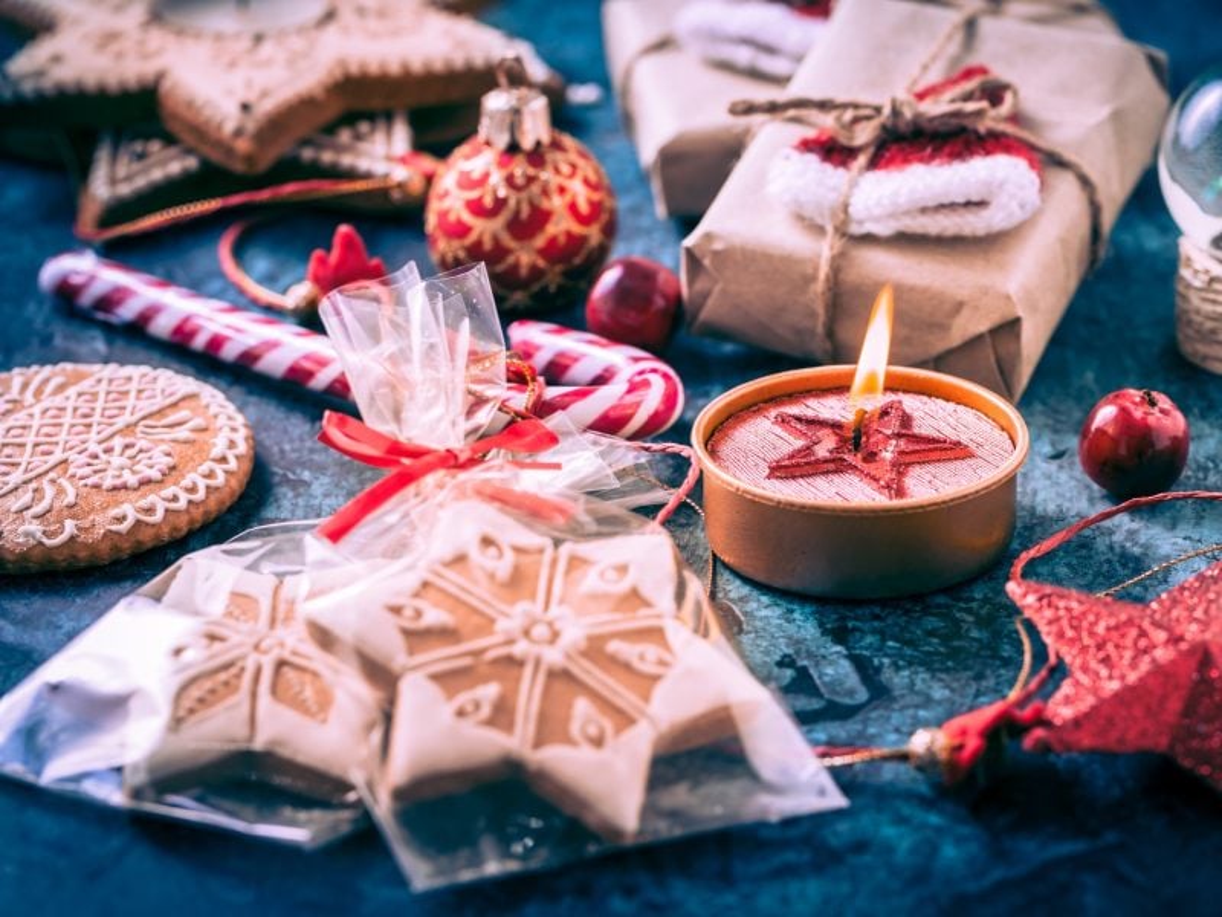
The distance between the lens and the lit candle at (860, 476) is 0.395 m.
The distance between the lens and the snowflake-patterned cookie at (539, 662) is 0.356 m.
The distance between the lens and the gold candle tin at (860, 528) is 0.383 m.
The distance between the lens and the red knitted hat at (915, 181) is 0.456 m.
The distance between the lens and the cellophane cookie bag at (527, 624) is 0.361 m.
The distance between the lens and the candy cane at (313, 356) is 0.476 m.
